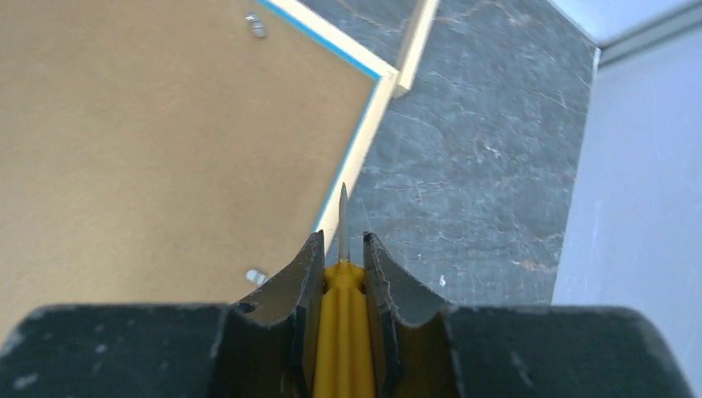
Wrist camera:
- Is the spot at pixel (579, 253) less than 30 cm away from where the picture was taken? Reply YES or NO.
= NO
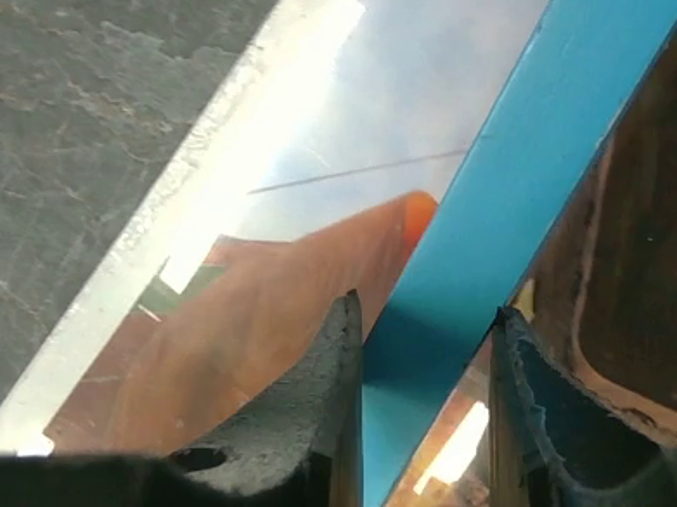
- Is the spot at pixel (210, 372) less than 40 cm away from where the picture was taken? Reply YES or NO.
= YES
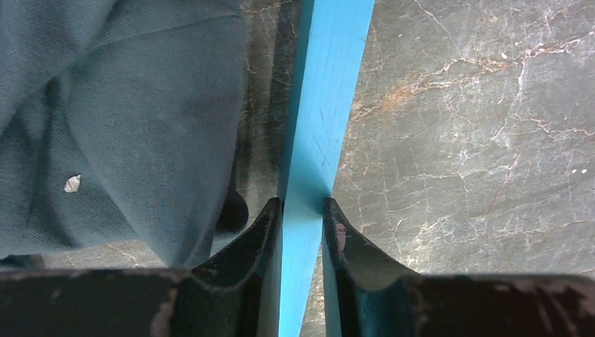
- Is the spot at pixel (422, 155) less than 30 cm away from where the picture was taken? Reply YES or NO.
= YES
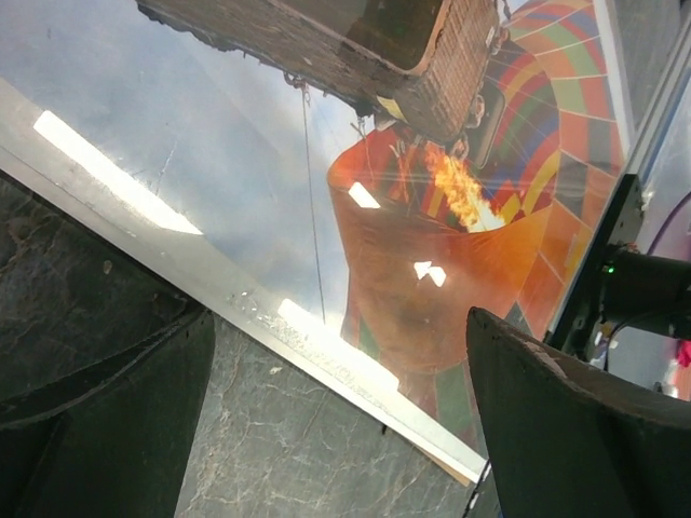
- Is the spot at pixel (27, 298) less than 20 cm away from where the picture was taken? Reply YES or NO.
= YES
